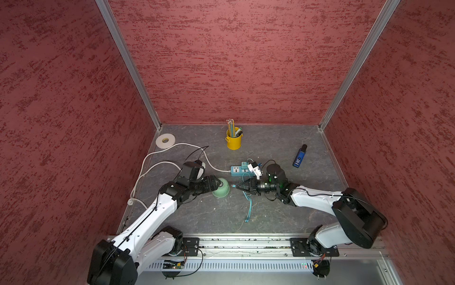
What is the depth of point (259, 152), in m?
1.084
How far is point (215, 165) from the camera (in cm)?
102.7
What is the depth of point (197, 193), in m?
0.699
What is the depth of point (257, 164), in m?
0.810
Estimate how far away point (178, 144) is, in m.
1.110
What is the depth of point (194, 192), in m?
0.676
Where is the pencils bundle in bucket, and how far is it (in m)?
(231, 134), 1.042 m
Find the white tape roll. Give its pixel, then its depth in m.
(163, 142), 1.125 m
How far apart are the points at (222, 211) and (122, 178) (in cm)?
53.5
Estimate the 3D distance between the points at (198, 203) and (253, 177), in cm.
34.3
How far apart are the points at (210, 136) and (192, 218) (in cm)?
52.8
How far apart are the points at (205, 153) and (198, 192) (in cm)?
39.4
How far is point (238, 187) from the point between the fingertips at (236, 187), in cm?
1.5
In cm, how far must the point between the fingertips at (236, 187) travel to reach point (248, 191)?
7.1
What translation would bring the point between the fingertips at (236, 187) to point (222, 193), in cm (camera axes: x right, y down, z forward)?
-6.5, 3.4, 1.9
